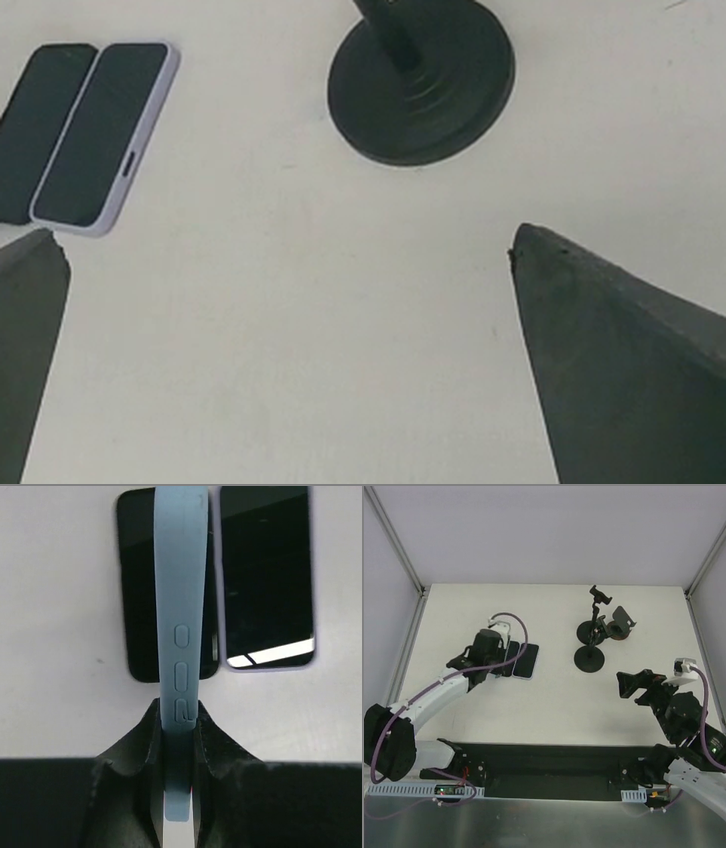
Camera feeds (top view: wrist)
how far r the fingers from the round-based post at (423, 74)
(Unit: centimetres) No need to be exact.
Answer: 30 centimetres
